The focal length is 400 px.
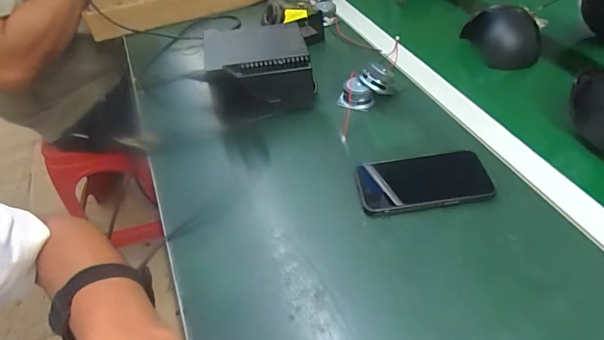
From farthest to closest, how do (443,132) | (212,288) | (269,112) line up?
(269,112)
(443,132)
(212,288)

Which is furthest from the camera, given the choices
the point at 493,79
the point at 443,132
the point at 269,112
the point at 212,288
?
the point at 493,79

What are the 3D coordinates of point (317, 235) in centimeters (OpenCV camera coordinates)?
(1.7, 7.2, 43.8)

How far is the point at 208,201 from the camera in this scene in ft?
1.617

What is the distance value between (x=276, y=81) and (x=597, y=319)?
42.8 centimetres

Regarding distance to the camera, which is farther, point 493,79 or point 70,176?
point 70,176

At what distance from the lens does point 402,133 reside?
526 millimetres

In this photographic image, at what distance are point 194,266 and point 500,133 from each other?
1.319 ft

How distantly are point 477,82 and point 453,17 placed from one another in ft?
0.893

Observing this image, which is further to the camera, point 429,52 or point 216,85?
point 429,52

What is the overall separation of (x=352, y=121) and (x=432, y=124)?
10.6 centimetres

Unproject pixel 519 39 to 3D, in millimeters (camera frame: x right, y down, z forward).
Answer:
(331, -198, 612)

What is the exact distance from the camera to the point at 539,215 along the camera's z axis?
418 millimetres

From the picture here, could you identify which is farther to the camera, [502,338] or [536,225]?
[536,225]

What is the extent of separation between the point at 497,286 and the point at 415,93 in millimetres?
308

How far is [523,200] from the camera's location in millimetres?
433

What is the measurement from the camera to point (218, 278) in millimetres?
407

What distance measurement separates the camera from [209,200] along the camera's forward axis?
495mm

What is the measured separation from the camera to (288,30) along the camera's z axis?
58.2 cm

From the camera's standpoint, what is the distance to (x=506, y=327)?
1.142 feet

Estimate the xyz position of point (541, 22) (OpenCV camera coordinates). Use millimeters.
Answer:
(418, -257, 704)

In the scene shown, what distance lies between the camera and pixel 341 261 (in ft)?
1.350

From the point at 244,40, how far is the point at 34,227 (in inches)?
13.64
